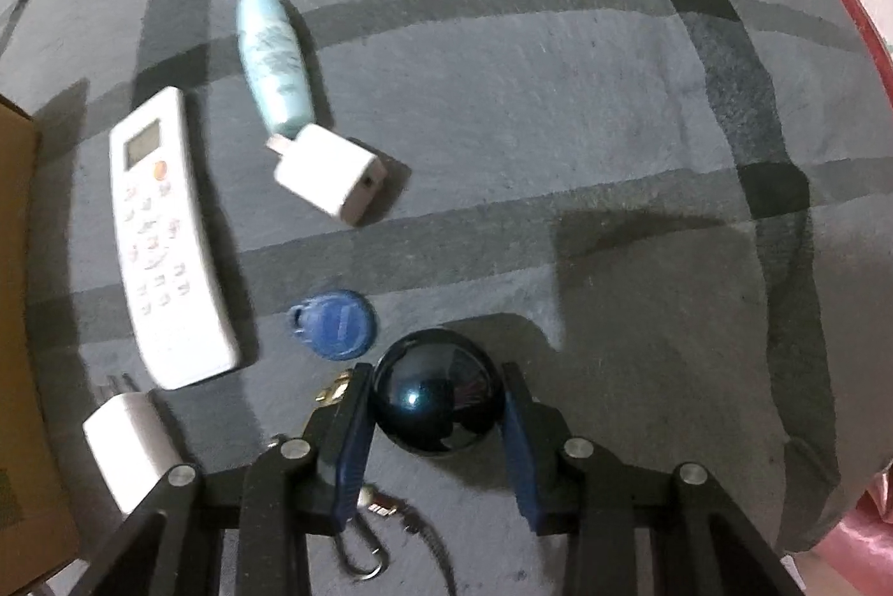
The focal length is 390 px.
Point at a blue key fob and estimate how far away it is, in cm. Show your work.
Location: (336, 323)
Endpoints: (323, 292), (349, 361)
Size in pixels = sqrt((349 - 323)^2 + (361 - 292)^2) = 74 px
Physical size: about 2.7 cm
Depth = focal length * physical size / size in pixels = 390 * 2.7 / 74 = 14.2 cm
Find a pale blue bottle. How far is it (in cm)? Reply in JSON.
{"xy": [274, 63], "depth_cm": 13.5}
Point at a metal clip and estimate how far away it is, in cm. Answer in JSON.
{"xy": [363, 545], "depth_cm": 13.4}
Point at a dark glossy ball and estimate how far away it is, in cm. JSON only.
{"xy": [436, 390], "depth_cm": 9.8}
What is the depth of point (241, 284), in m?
0.14
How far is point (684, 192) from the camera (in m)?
0.14
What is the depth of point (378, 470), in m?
0.14
